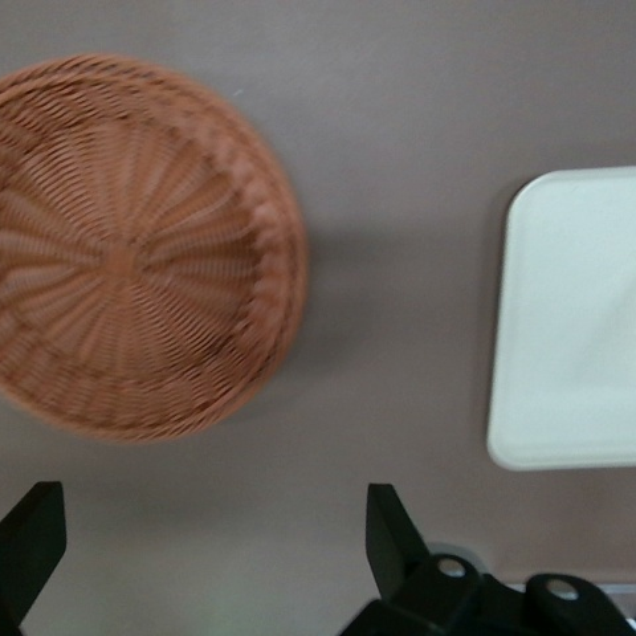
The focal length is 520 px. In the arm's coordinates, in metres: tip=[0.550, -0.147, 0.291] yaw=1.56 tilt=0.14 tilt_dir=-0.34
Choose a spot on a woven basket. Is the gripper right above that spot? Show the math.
Woven basket: at (111, 232)
Going straight down, the gripper lands at: (256, 291)
Offset right in the image ~ -0.118 m
Offset up in the image ~ 0.046 m
Image right, in the arm's axes = (cos(yaw), sin(yaw)) = (cos(1.56), sin(1.56)) = (0.011, 1.000)
Image up, in the arm's axes = (-sin(yaw), cos(yaw)) = (-1.000, 0.011)
Move = offset right * image right + offset up * image up = -0.118 * (0.011, 1.000) + 0.046 * (-1.000, 0.011) = (-0.047, -0.117) m
Target = tip + move = (0.550, -0.147) + (-0.047, -0.117) = (0.503, -0.264) m
Distance to move = sqrt((-0.047)**2 + (-0.117)**2) = 0.126 m
Lined up (within 0.02 m)? 0.126 >= 0.02, so no
